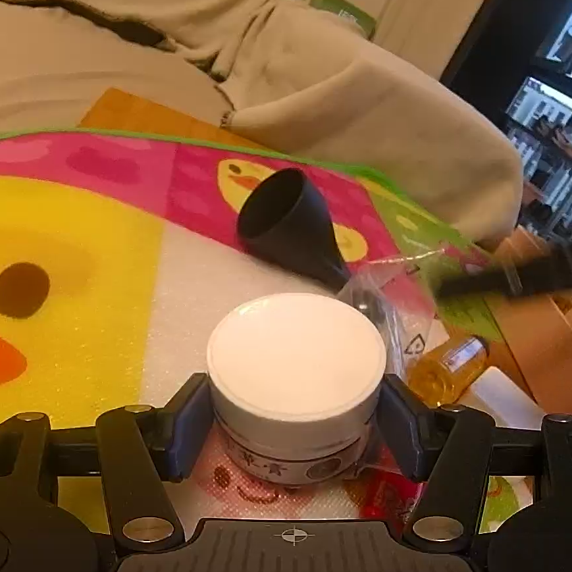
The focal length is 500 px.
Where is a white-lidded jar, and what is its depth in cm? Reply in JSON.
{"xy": [296, 390], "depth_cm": 12.3}
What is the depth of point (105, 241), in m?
0.208
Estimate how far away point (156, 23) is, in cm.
85.0
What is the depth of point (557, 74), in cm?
248.6
